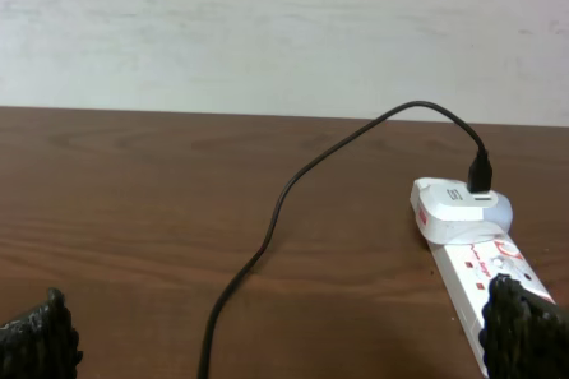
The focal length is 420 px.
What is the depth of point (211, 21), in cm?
55.7
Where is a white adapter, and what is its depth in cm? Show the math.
Position in the image: (465, 218)
Endpoints: (445, 281), (517, 249)
Size in pixels = √((517 - 445)² + (281 - 249)²) = 79 px
Physical size ≈ 6.3 cm
Distance from the camera = focal length · physical size / size in pixels = 420 · 6.3 / 79 = 33.5 cm
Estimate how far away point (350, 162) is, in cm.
49.7
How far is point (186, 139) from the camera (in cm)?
54.8
